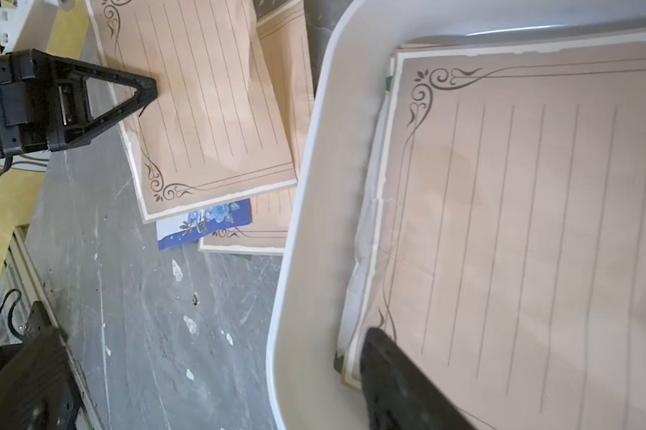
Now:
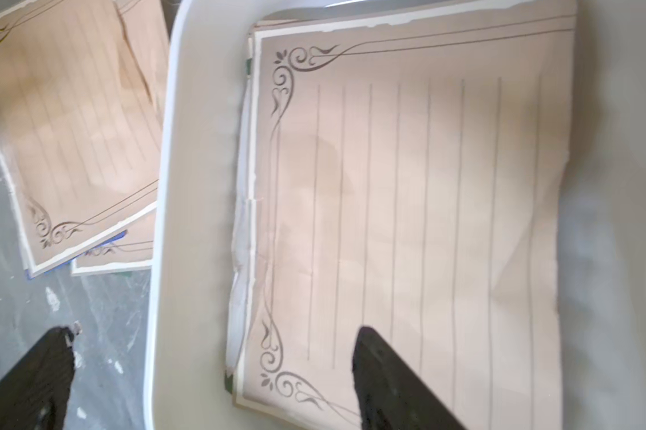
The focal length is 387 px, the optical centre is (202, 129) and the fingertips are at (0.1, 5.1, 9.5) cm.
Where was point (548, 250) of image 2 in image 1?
out of view
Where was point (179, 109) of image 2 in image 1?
[323, 116]
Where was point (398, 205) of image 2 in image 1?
[533, 218]
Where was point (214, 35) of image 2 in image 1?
[359, 54]
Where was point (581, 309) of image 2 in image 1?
out of view
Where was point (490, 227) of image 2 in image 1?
[636, 247]
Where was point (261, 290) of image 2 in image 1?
[380, 282]
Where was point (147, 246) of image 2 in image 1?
[270, 235]
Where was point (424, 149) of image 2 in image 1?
[566, 168]
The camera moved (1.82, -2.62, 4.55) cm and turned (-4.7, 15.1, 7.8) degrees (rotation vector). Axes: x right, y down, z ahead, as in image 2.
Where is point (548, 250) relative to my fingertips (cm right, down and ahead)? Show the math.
Match in image 1: out of view, so can't triangulate
Depth: about 14.1 cm
Right of the camera: about 12.6 cm
Down from the camera: about 4.1 cm
Offset = (right, down, depth) - fingertips = (12.6, 4.1, 14.1) - (0.1, 5.1, 9.5) = (12.5, -1.0, 4.6) cm
Between the fingers? no
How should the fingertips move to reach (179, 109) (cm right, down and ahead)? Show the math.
Match in image 1: (323, 116)
Lens distortion: small
Corrected for the turn = (323, 116) rotated by (4.7, -15.1, -7.8) degrees = (213, 76)
Shift in x = 213 - 179 = 34 px
Pixels from centre = 213 - 202 = 11 px
Depth = (focal length * move right - pixels from centre * move ahead) / shift = (387 * 1.82 - 11 * 4.55) / 34 = (704.34 - 50.05) / 34 = 654.29 / 34 = 19.2 cm
Right of the camera = (x - centre x) * depth / focal length = (179 - 202) * 19.2 / 387 = -1.1 cm
Down from the camera = (y - centre y) * depth / focal length = (109 - 129) * 19.2 / 387 = -1.0 cm
Offset = (right, down, depth) - fingertips = (-1.1, -1.0, 19.2) - (0.1, 5.1, 9.5) = (-1.2, -6.1, 9.7) cm
Between the fingers? no
